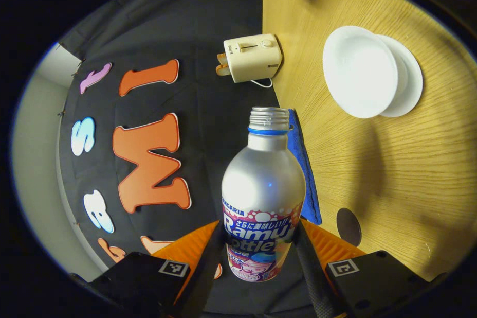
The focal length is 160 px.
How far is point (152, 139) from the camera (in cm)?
50.8
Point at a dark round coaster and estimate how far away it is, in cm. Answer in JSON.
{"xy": [346, 219], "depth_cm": 24.8}
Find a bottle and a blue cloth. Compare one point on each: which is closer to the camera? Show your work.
Bottle: pixel (263, 182), depth ≈ 8.9 cm
Blue cloth: pixel (295, 138), depth ≈ 42.3 cm
Comparison: 8.9 < 42.3
Closer to the camera: bottle
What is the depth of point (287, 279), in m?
0.469
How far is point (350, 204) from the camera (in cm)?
23.3
